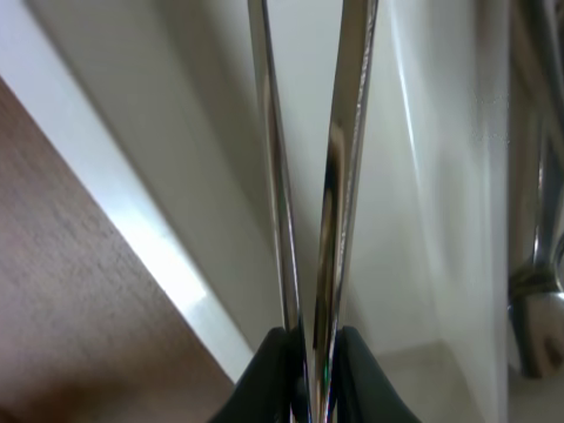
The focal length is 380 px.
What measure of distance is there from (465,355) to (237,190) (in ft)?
0.536

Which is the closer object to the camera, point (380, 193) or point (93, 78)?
point (93, 78)

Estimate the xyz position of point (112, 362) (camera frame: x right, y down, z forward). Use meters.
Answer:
(-0.105, 0.094, 0.247)

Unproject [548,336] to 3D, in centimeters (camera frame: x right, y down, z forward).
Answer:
(14.0, 6.6, 18.7)

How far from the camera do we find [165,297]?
0.213 m

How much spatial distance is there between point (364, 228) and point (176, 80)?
0.100m

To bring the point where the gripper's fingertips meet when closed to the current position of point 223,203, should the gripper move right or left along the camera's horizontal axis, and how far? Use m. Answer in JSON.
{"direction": "left", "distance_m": 0.030}

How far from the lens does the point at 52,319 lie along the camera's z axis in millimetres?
225

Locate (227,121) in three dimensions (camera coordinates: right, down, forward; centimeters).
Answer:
(-2.0, -3.4, 14.7)

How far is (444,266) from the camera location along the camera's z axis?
18.7 centimetres

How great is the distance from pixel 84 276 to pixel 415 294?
173 millimetres

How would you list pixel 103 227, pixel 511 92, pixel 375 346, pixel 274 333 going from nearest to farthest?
pixel 274 333
pixel 511 92
pixel 103 227
pixel 375 346

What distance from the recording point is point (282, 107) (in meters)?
0.146

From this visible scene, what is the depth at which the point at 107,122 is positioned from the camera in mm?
101

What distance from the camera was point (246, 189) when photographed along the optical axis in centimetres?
16.3

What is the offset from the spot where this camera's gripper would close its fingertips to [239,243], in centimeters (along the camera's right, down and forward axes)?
(-2.4, -2.1, 5.9)

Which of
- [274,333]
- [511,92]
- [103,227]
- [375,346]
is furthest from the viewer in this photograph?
[375,346]

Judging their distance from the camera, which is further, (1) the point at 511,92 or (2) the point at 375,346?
(2) the point at 375,346

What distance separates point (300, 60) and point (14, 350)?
9.46 inches

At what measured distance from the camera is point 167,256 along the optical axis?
122 mm

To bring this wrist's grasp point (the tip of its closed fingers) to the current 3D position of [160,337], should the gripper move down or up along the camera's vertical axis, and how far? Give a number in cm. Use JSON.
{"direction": "down", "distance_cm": 4.1}

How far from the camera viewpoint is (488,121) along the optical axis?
0.144m

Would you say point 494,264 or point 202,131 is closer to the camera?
point 202,131

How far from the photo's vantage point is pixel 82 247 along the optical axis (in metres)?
0.193

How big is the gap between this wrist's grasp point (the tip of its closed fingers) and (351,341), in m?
0.017

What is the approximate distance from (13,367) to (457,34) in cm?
30.5
